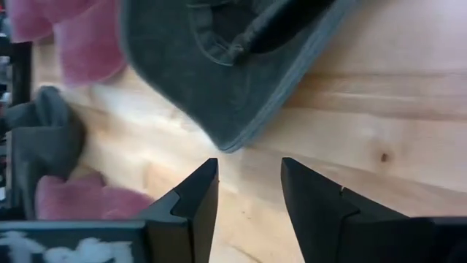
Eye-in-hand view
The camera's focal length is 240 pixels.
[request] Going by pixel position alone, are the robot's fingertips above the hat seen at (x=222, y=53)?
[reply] no
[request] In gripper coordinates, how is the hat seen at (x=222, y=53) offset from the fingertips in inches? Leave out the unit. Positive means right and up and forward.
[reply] [-0.7, 1.8, 3.7]
